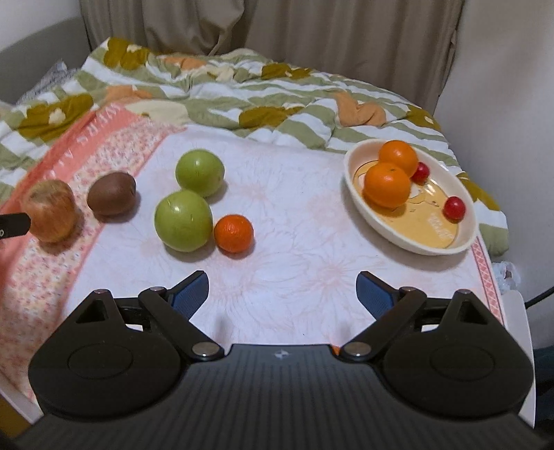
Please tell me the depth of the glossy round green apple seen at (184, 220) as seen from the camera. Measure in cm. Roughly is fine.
About 21 cm.

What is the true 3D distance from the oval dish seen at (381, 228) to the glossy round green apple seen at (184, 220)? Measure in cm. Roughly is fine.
My estimate is 19 cm.

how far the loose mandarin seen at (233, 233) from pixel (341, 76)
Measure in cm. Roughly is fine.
approx 124 cm

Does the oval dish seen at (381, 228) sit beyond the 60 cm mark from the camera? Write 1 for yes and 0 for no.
0

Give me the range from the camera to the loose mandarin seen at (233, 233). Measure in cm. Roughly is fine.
Around 23 cm.

